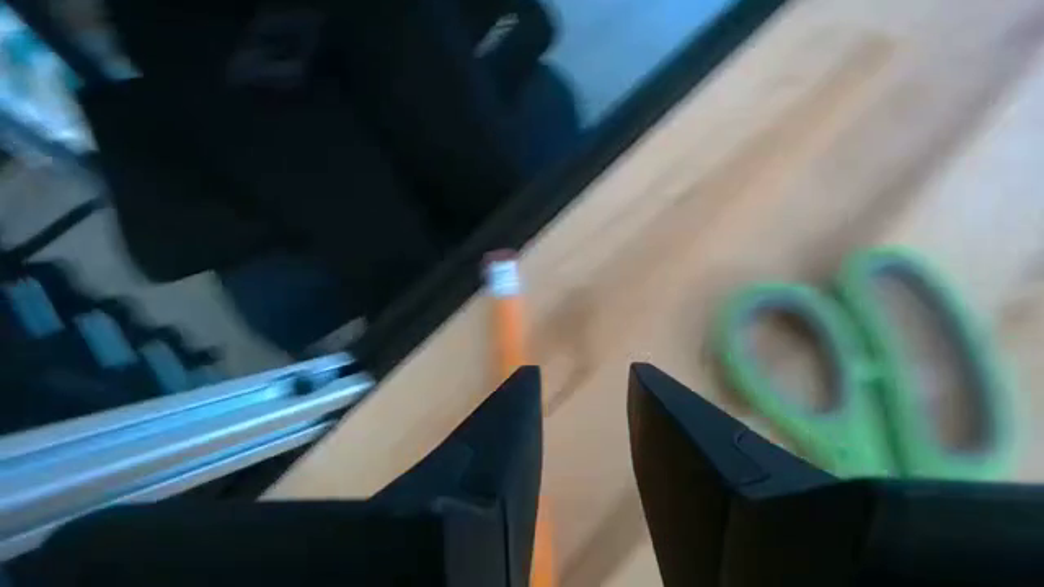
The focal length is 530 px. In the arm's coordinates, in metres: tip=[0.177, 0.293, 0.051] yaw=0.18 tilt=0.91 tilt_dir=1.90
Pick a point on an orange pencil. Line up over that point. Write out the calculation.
Orange pencil: at (509, 333)
Going straight down, the gripper lands at: (600, 455)
Offset right in the picture ≈ -0.028 m
Offset up in the picture ≈ 0.042 m
Picture right, in the arm's axes = (cos(yaw), sin(yaw)) = (cos(0.18), sin(0.18)) = (0.984, 0.179)
Picture up, in the arm's axes = (-sin(yaw), cos(yaw)) = (-0.179, 0.984)
Move = offset right * picture right + offset up * picture up = -0.028 * (0.984, 0.179) + 0.042 * (-0.179, 0.984) = (-0.035, 0.036) m
New position = tip + move = (0.177, 0.293) + (-0.035, 0.036) = (0.142, 0.329) m
Length of the move = sqrt((-0.035)^2 + 0.036^2) = 0.050 m
Lined up before moving (within 0.02 m)? 0.050 >= 0.02, so no
